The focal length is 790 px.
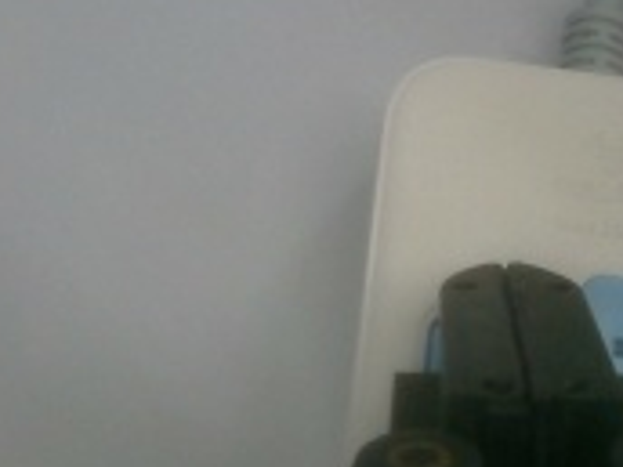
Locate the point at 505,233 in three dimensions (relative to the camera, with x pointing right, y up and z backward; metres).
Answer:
(0.029, 0.000, -0.115)

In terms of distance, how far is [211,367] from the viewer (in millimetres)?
141

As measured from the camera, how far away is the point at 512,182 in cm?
11.7

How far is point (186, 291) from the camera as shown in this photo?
0.476 ft

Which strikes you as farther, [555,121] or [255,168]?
[255,168]

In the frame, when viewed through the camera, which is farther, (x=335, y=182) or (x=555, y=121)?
(x=335, y=182)

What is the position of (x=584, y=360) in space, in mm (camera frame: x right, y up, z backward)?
(28, -13, -77)

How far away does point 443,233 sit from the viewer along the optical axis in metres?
0.116

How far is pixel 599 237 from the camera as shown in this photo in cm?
11.4

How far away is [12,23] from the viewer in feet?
0.528

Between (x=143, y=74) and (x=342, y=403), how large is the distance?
0.239ft

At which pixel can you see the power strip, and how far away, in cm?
(610, 161), 11.7 cm

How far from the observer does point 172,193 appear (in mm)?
150

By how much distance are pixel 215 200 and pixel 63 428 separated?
0.047 m

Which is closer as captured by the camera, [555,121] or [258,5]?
[555,121]

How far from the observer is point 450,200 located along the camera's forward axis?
0.117m

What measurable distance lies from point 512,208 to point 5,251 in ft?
0.294

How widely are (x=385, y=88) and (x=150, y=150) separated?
0.046 meters
